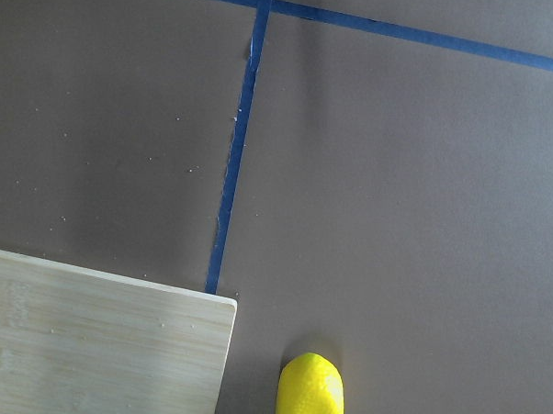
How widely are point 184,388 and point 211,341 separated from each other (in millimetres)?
46

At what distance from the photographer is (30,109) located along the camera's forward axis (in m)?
0.347

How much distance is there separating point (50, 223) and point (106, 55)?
14.5 centimetres

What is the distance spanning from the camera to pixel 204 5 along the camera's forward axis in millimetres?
344

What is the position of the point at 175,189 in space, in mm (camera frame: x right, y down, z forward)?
(-84, -14, 353)

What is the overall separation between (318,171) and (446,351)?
7.58 inches

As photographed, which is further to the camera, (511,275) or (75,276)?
(511,275)

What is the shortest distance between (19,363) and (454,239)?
37.4 centimetres

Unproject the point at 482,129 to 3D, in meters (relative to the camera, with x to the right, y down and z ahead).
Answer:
(0.173, -0.065, 0.356)

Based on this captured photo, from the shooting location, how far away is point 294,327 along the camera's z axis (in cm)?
36.3

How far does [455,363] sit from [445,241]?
0.352ft

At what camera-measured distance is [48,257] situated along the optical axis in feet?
1.161

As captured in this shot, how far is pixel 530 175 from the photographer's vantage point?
0.360 m

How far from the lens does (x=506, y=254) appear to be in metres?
0.364

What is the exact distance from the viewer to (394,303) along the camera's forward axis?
1.194 feet

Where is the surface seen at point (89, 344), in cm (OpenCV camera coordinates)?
(-15.2, 11.2, 34.6)

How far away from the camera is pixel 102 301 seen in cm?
34.4

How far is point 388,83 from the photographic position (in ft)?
1.153

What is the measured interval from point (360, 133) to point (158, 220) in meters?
0.183
